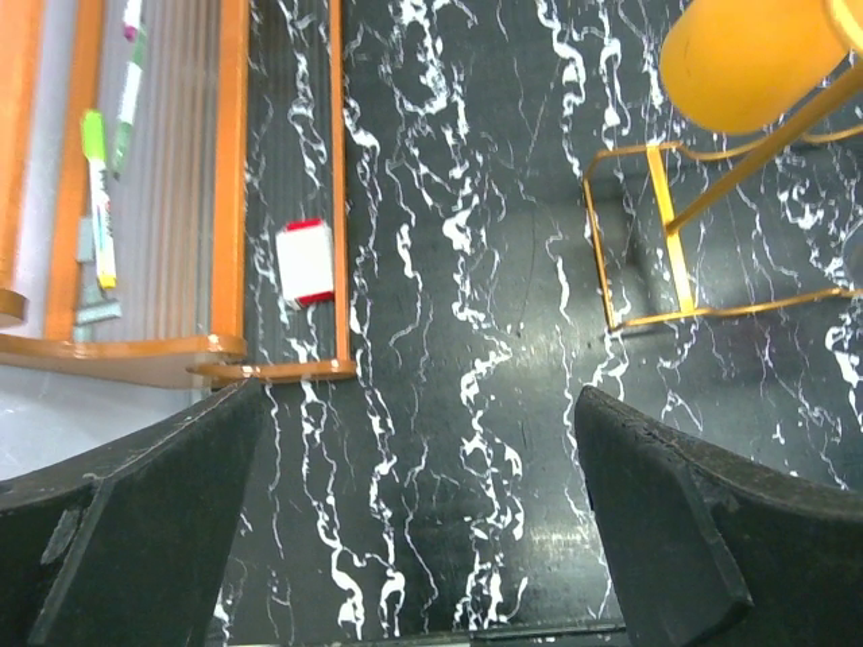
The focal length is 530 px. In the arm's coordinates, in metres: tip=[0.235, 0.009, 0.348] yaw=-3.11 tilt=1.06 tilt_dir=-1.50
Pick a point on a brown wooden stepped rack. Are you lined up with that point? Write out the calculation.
Brown wooden stepped rack: pixel (175, 337)
Spot straight below the gripper: (451, 417)
Gap right in the picture ~ -0.183 m
Gap up in the picture ~ 0.051 m
Picture right, in the arm's axes = (cos(yaw), sin(yaw)) = (cos(-3.11), sin(-3.11)) = (-1.000, -0.032)
Picture up, in the arm's axes = (-sin(yaw), cos(yaw)) = (0.032, -1.000)
Move = gap right * picture right + gap up * picture up = -0.183 * (-1.000, -0.032) + 0.051 * (0.032, -1.000) = (0.185, -0.045) m
Target = tip + move = (0.235, 0.009) + (0.185, -0.045) = (0.420, -0.036) m
Distance to move = sqrt(0.185**2 + (-0.045)**2) = 0.190 m
Lined up (within 0.02 m)? 0.190 >= 0.02, so no
